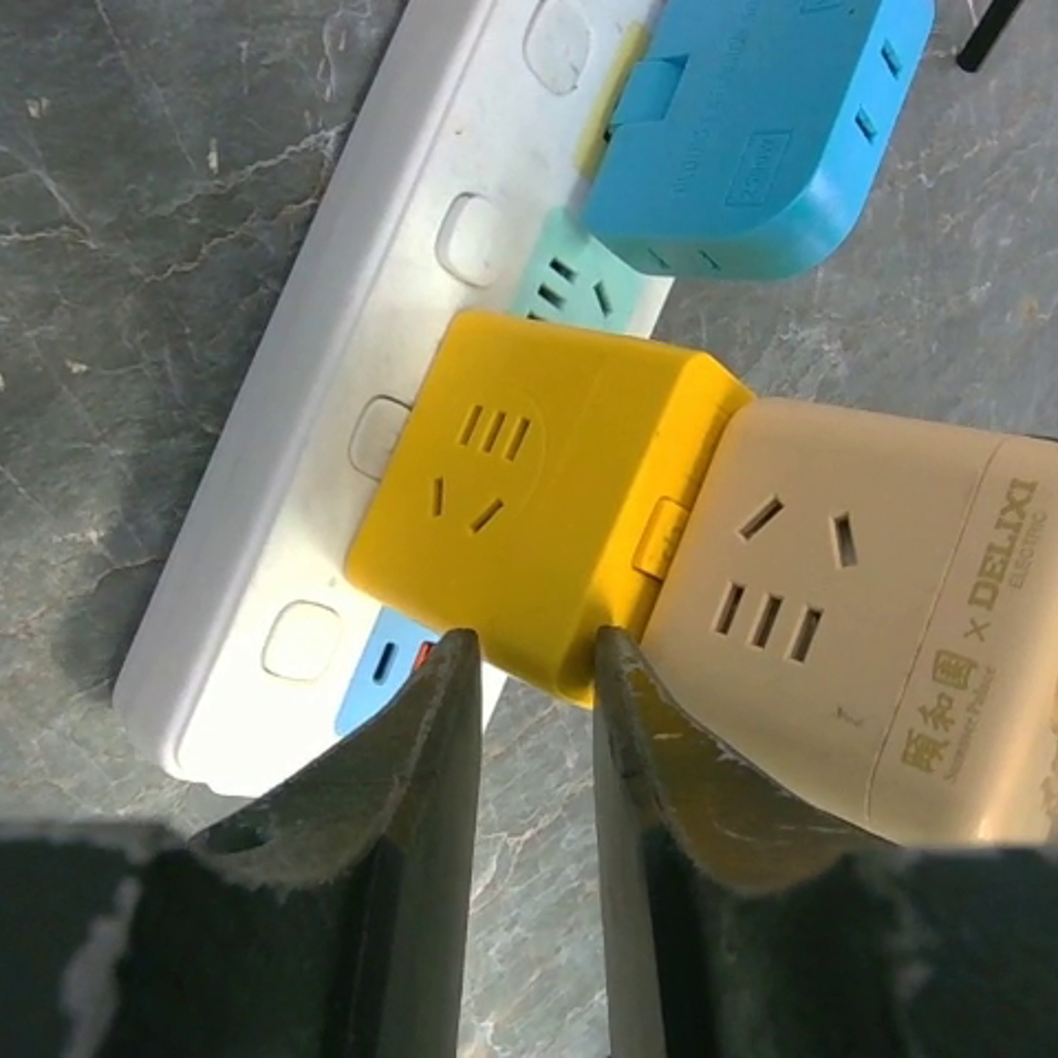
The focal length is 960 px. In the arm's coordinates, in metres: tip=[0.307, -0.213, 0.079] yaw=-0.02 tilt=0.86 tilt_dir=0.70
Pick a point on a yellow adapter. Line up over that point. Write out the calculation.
Yellow adapter: pixel (563, 430)
Where the gripper would land: (520, 646)
Error right in the image: about 0.018 m
Error up in the image: about 0.029 m
Image right, in the arm's axes = (cos(yaw), sin(yaw)) = (cos(-0.02), sin(-0.02)) = (1.000, -0.020)
Image up, in the arm's axes = (-sin(yaw), cos(yaw)) = (0.020, 1.000)
Move = error right * image right + error up * image up = 0.018 * (1.000, -0.020) + 0.029 * (0.020, 1.000) = (0.019, 0.029) m
New position = tip + move = (0.307, -0.213) + (0.019, 0.029) = (0.326, -0.184) m
Length of the move = sqrt(0.019^2 + 0.029^2) = 0.035 m
Lined up before the move (within 0.02 m)? 0.035 >= 0.02, so no
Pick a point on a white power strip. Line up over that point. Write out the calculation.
White power strip: pixel (477, 126)
Where the gripper would land: (520, 646)
Error right in the image: about 0.032 m (measured in the arm's xy plane; from this camera angle, the point appears left of the landing spot)
Error up in the image: about 0.079 m
Image right, in the arm's axes = (cos(yaw), sin(yaw)) = (cos(-0.02), sin(-0.02)) = (1.000, -0.020)
Image up, in the arm's axes = (-sin(yaw), cos(yaw)) = (0.020, 1.000)
Move = error right * image right + error up * image up = 0.032 * (1.000, -0.020) + 0.079 * (0.020, 1.000) = (0.034, 0.078) m
New position = tip + move = (0.307, -0.213) + (0.034, 0.078) = (0.341, -0.135) m
Length of the move = sqrt(0.034^2 + 0.078^2) = 0.085 m
Lined up before the move (within 0.02 m)? 0.085 >= 0.02, so no
